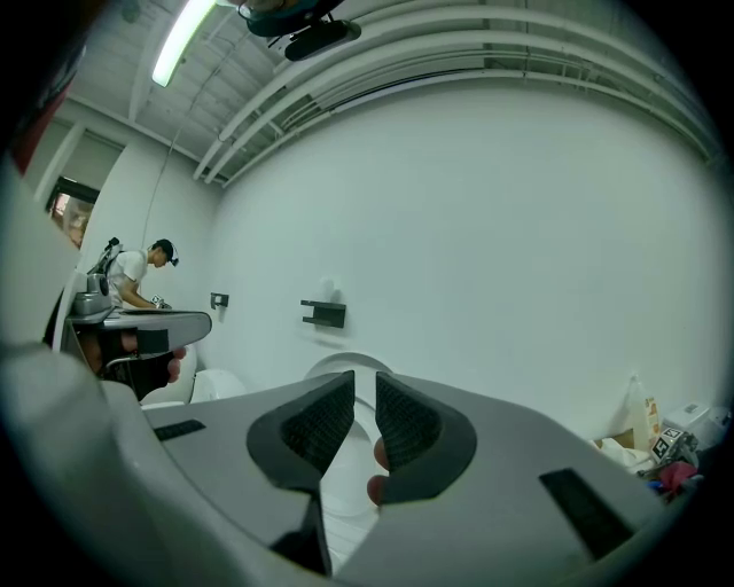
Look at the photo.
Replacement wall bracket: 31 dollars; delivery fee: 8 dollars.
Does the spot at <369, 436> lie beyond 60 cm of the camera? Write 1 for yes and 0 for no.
0
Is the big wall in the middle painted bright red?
No, it's white
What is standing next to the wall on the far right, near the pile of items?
A white bottle
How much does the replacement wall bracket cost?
The replacement wall bracket costs 31 dollars.
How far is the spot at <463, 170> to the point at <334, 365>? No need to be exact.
About 86 cm
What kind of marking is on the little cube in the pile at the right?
A black-and-white square pattern
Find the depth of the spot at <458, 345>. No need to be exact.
About 49 cm
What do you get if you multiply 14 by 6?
84
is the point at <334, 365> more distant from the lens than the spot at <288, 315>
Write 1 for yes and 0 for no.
0
